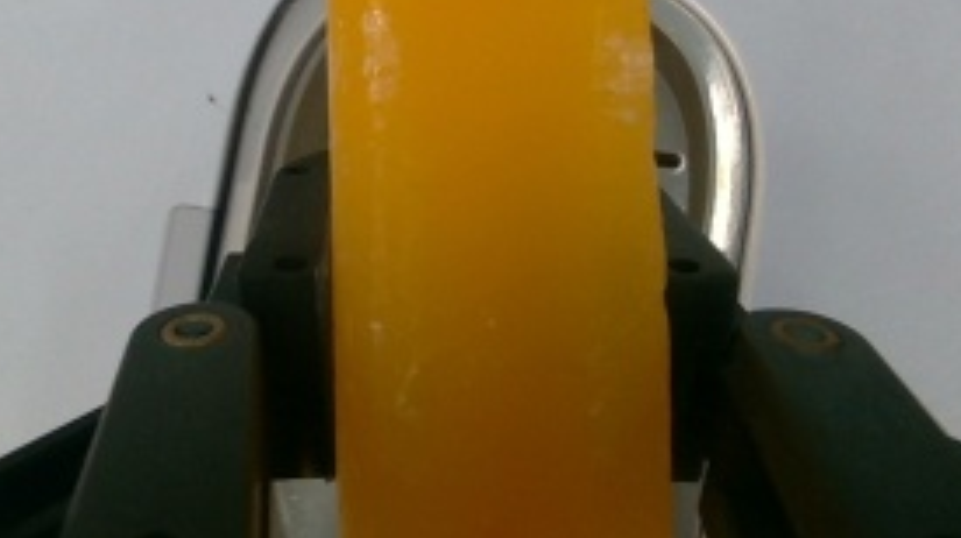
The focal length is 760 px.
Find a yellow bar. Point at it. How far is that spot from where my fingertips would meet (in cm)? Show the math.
Where the fingertips would meet: pixel (439, 201), depth ≈ 10.8 cm
Yellow bar: pixel (501, 326), depth ≈ 7.5 cm
Ahead = object depth - fingertip depth = 7.5 - 10.8 = -3.3 cm
Right of the fingertips ≈ 0.5 cm
Down from the fingertips ≈ 1.4 cm
Distance = √(ahead² + right² + down²) = √((-3.3)² + 0.5² + 1.4²) = 3.6 cm
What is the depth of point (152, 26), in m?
0.185
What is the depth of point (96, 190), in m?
0.181
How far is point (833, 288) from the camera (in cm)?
16.5
